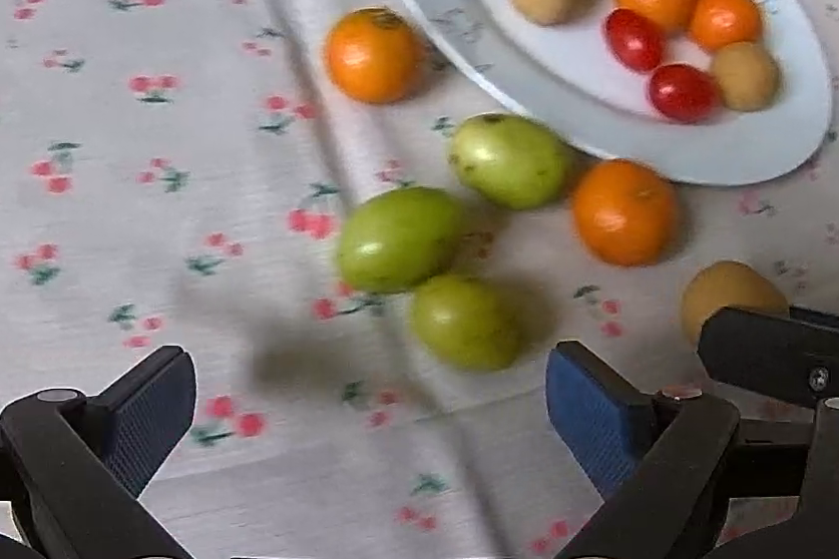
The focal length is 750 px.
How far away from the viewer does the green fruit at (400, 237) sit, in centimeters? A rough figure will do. Its depth is about 19 centimeters.
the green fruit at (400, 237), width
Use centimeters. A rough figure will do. The green fruit at (400, 237): about 3 centimeters.
